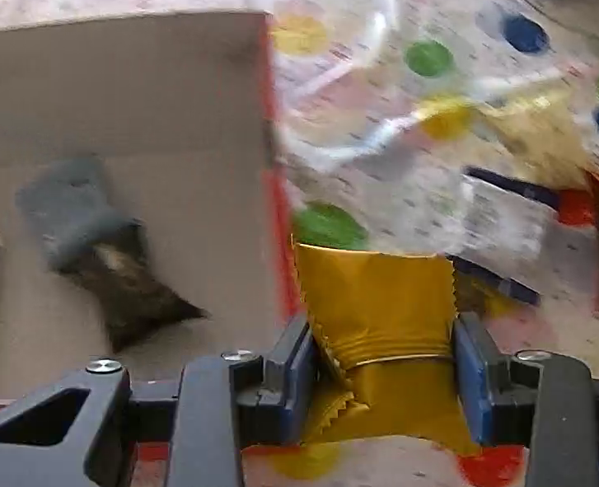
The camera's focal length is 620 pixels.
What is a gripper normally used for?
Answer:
Grasping and holding objects
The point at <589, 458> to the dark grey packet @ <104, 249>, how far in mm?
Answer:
299 mm
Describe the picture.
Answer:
A gripper holds a gold foil packet beside an open box with a grey and dark brown packet in it, above a spotted surface with other wrappers.
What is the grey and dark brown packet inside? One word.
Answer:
Box
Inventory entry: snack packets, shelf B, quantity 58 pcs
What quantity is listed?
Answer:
The listed quantity is 58 pcs.
